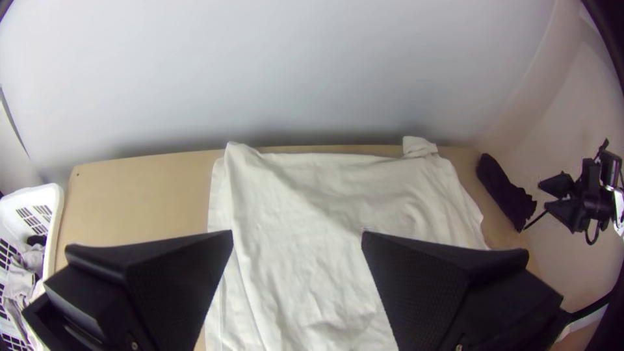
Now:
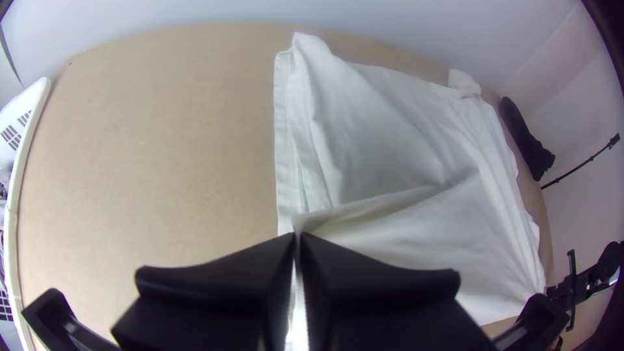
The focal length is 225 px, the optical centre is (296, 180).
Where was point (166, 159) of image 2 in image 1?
hidden
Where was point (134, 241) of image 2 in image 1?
hidden
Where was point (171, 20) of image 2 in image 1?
[162, 133]
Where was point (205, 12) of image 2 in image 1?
[190, 127]
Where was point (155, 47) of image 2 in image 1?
[151, 179]
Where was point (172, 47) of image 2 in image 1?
[165, 181]
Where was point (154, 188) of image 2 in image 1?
hidden
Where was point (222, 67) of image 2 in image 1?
[207, 208]
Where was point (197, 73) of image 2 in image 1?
[188, 214]
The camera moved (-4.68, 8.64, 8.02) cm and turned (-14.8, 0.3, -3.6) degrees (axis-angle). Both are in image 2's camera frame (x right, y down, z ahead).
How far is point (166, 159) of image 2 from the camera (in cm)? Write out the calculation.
Same point in image 1: hidden, so can't triangulate
Depth by eye ≈ 17.7 cm
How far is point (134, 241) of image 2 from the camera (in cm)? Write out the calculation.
Same point in image 1: hidden, so can't triangulate
Depth by eye ≈ 14.5 cm
